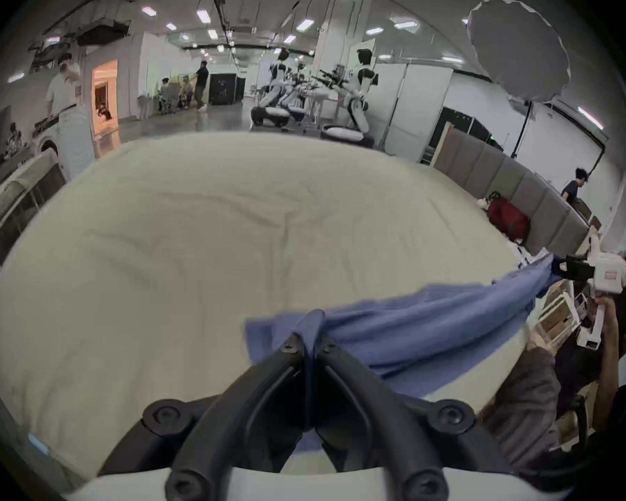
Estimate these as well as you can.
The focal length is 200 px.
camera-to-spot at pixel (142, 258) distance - 20.9 cm.
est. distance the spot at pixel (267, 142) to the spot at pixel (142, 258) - 69.0 cm.
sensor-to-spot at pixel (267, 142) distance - 72.3 cm.
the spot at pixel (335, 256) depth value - 29.5 cm.
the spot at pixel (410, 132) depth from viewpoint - 248.6 cm.
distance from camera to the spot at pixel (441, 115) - 313.3 cm.
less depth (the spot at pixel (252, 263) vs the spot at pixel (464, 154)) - The spot at pixel (252, 263).
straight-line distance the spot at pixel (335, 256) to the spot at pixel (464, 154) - 130.4 cm.
